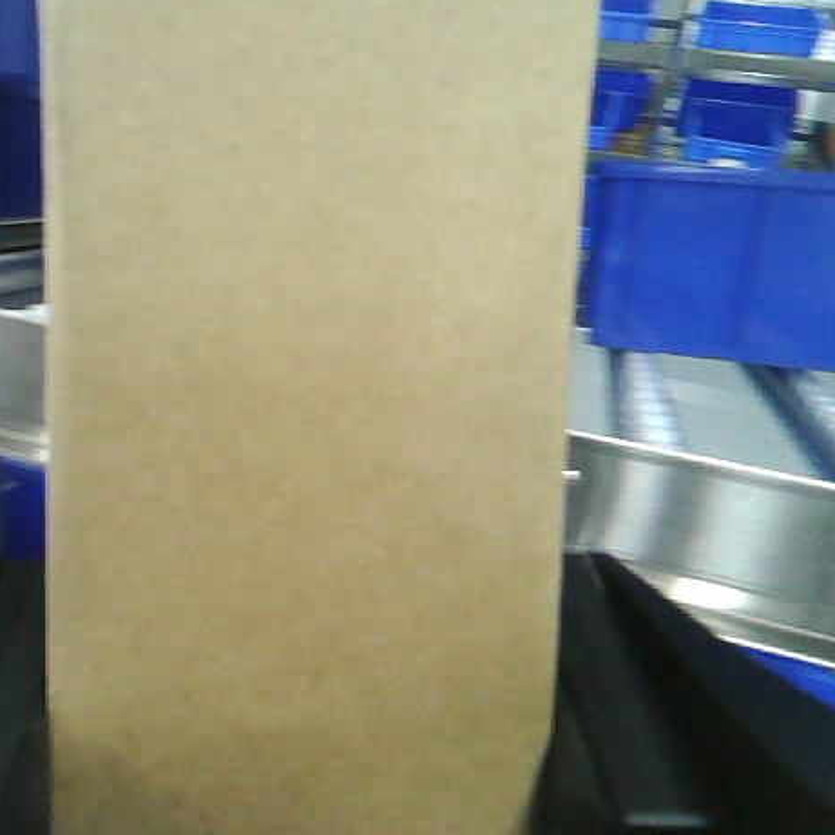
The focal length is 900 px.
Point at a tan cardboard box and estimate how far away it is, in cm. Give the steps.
Location: (305, 383)
Edges: (47, 400), (566, 400)
Size in the image = 566 - 47 = 519 px
Physical size: about 5.0 cm
Depth = focal length * physical size / size in the image = 900 * 5.0 / 519 = 8.7 cm
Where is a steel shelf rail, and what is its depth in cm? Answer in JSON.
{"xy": [712, 511], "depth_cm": 51.5}
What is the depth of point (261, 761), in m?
0.089
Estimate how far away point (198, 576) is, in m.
0.087
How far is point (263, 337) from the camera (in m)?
0.085
